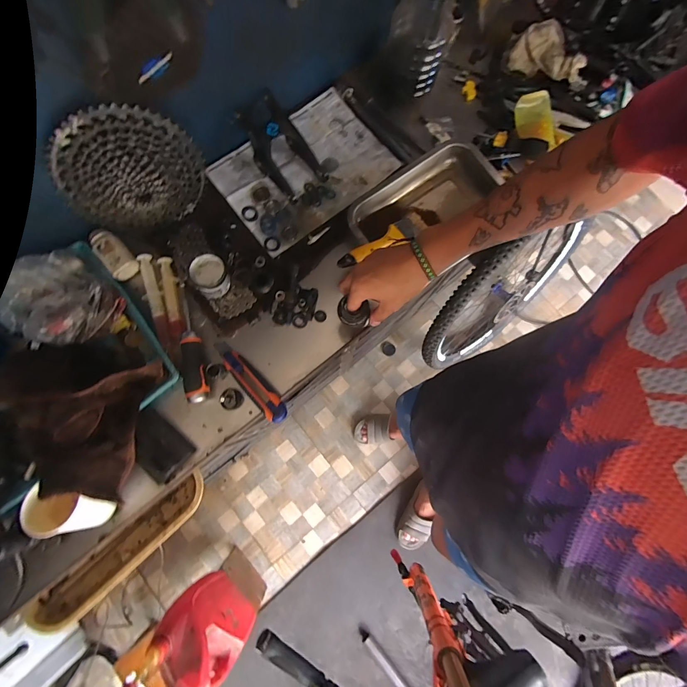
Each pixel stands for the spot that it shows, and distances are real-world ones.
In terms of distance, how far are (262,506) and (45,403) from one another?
1.10 meters

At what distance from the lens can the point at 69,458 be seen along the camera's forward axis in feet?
1.42

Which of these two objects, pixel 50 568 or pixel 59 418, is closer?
pixel 59 418

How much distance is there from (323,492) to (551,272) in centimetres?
130.7

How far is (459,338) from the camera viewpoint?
144.2 centimetres

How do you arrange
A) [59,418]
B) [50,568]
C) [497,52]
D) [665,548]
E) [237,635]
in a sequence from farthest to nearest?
1. [237,635]
2. [497,52]
3. [50,568]
4. [59,418]
5. [665,548]

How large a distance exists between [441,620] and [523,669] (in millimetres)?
164

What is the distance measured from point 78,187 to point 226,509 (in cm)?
127.4

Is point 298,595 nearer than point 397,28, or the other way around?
point 397,28

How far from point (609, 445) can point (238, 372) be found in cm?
46.3

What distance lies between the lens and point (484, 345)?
148.4cm

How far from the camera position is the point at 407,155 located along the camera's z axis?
63.2cm

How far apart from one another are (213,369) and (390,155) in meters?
0.50

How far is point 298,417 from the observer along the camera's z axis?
1.42 metres

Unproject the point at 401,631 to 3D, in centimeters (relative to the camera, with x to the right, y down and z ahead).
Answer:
(22.9, 113.0, 130.5)

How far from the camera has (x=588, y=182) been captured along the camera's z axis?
331mm

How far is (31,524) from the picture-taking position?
1.358 feet

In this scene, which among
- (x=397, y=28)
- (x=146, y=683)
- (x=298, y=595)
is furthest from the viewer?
(x=298, y=595)

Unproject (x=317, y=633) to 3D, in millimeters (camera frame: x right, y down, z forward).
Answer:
(-100, 1119, 1287)

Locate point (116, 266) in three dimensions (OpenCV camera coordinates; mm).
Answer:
(-367, -125, 538)

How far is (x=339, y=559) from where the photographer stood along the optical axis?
1.37 meters

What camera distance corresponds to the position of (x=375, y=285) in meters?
0.42

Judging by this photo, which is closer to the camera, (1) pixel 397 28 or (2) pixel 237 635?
(1) pixel 397 28
